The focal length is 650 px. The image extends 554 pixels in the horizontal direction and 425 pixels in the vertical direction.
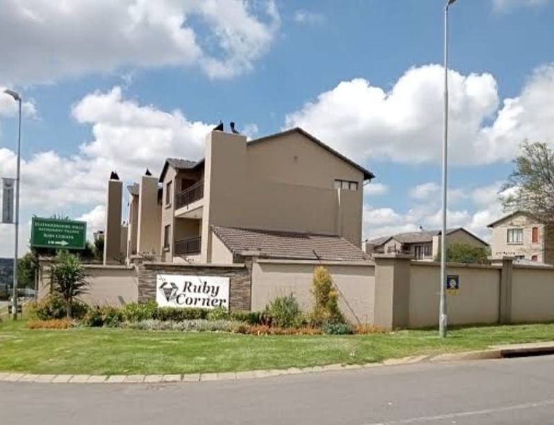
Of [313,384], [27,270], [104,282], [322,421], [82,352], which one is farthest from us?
[27,270]

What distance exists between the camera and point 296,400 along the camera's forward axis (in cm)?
908

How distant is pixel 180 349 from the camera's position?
44.6ft

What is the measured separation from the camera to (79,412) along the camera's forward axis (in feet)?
27.5

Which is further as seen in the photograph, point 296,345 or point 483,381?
point 296,345

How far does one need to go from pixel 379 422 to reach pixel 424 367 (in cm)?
515

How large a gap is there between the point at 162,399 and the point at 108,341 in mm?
5919

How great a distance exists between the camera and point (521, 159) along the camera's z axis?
98.1 feet

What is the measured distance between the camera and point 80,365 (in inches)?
469

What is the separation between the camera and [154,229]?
45.5 meters

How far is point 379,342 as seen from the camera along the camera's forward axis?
14961mm

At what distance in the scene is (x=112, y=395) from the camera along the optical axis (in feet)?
31.5

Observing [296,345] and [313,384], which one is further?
[296,345]

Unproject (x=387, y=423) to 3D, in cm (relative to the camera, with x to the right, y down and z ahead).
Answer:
(129, 246, 753)

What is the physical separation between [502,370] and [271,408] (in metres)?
5.66

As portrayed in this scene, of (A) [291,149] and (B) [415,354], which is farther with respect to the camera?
(A) [291,149]

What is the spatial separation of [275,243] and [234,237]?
1.91m

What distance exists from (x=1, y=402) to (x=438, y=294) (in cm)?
1406

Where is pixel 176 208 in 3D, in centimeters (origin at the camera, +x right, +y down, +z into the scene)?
(-588, -22, 3762)

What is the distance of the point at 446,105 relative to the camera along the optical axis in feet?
56.0

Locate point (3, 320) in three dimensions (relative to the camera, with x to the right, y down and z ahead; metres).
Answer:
(-10.99, 4.32, 25.89)

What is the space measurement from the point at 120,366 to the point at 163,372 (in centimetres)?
93

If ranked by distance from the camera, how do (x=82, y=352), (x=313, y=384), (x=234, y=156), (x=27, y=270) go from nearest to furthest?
(x=313, y=384) < (x=82, y=352) < (x=234, y=156) < (x=27, y=270)
